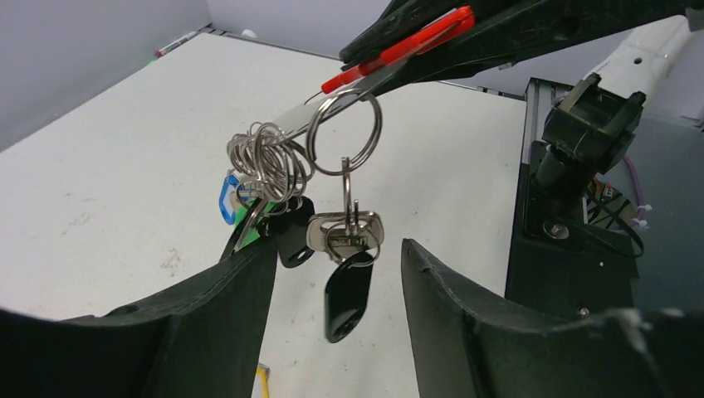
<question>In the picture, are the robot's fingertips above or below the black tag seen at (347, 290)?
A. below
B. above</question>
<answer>B</answer>
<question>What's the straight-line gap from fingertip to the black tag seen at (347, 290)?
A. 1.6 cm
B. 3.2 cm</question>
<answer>B</answer>
